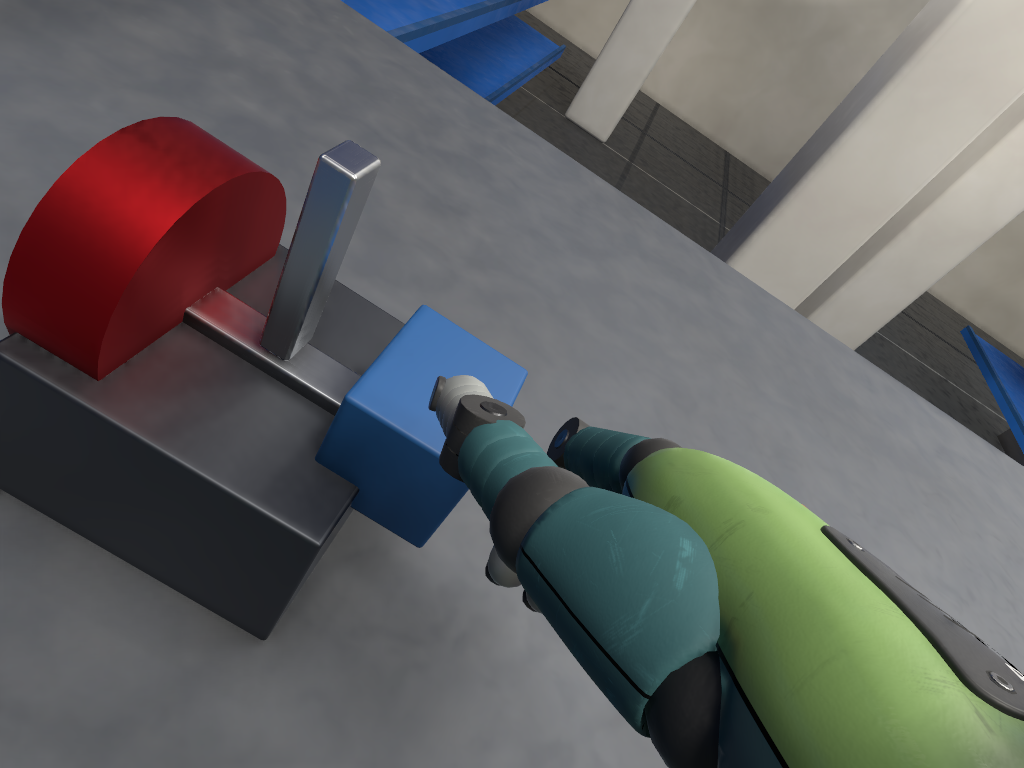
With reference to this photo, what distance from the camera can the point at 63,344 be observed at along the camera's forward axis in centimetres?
21.6

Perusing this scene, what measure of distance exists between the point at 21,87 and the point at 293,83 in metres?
0.23

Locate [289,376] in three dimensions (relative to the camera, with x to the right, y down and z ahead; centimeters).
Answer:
(-9.0, -0.3, 25.8)

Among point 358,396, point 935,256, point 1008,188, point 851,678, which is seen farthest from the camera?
point 935,256

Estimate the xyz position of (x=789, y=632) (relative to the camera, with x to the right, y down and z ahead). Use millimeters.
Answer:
(35, 32, 81)

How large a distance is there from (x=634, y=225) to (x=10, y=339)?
669mm

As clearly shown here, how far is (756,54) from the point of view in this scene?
415.8 cm

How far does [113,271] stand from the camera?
0.20 metres

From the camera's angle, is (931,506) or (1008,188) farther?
(1008,188)

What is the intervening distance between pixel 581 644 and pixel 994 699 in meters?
0.05

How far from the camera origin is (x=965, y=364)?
12.961 feet

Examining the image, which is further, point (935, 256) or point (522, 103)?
point (522, 103)

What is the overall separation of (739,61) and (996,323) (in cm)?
269.4

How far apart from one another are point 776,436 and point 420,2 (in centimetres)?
110.7

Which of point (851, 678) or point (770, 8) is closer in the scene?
point (851, 678)

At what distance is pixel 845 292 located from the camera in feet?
8.68

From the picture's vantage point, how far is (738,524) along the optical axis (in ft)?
0.34

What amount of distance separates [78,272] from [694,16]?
4.77 metres

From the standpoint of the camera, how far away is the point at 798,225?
1.78 metres

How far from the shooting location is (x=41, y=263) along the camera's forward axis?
204 millimetres

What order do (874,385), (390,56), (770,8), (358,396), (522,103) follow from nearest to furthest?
(358,396) < (390,56) < (874,385) < (522,103) < (770,8)

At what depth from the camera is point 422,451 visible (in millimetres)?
225

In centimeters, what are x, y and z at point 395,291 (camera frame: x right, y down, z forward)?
(-8.7, -6.9, 47.9)
